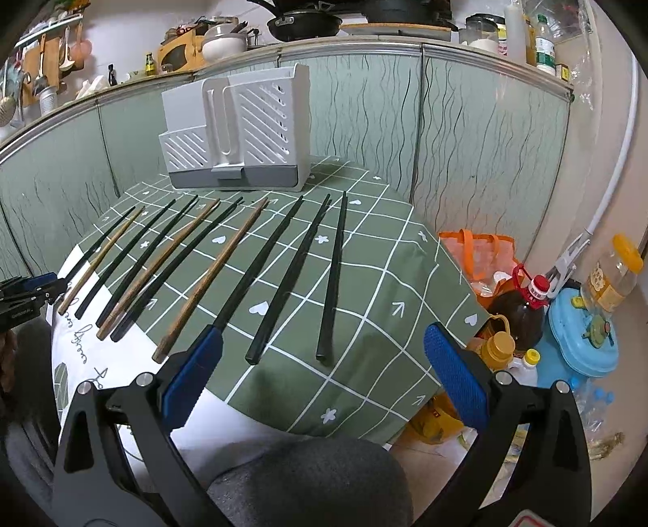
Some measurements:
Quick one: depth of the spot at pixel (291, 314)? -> Approx. 0.178 m
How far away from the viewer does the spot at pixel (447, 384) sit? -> Approx. 0.083 m
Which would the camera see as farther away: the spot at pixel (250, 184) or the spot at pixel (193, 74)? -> The spot at pixel (193, 74)
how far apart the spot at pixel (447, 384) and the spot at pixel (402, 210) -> Approx. 0.247 m
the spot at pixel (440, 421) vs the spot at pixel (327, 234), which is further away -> The spot at pixel (440, 421)
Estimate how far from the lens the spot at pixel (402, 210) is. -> Approx. 0.297 m
